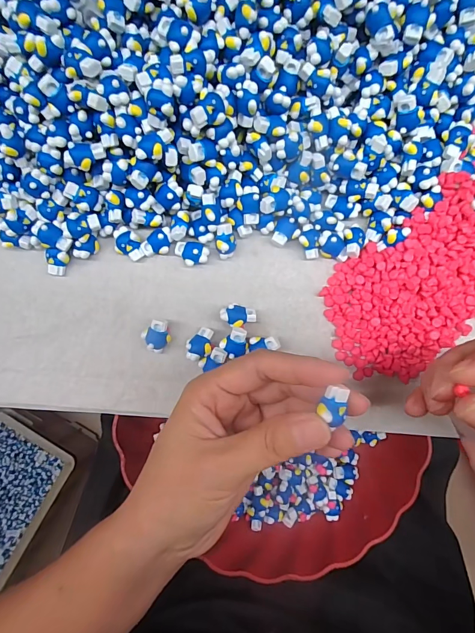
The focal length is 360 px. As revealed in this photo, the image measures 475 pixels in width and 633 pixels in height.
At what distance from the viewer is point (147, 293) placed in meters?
0.23

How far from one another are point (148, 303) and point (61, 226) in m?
0.07

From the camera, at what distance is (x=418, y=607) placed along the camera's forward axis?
0.28 metres

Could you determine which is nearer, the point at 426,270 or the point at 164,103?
the point at 164,103

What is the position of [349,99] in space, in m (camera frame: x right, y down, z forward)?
(0.070, -0.136, 0.227)

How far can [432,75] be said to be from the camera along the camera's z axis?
0.671ft

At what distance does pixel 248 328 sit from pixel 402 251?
0.10m

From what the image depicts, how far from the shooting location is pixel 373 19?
20.0cm

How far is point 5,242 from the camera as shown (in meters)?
0.23

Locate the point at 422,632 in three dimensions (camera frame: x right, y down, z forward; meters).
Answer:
(0.134, 0.230, 0.265)

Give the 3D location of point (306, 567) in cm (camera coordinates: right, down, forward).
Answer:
(5.0, 18.3, 26.5)

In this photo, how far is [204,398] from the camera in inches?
6.81

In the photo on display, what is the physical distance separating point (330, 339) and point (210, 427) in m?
0.10

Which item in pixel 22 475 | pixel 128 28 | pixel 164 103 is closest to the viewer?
pixel 164 103

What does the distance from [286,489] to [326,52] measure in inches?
11.81

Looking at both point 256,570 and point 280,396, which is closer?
point 280,396

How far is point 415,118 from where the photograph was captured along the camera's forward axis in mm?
211

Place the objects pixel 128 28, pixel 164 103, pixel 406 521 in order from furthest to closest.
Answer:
pixel 406 521
pixel 128 28
pixel 164 103

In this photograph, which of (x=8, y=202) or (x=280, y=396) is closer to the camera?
(x=280, y=396)

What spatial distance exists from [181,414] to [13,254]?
15.5 cm

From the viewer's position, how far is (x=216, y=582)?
26.7 centimetres

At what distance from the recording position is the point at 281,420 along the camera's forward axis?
0.518ft

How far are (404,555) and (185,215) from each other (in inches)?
12.41
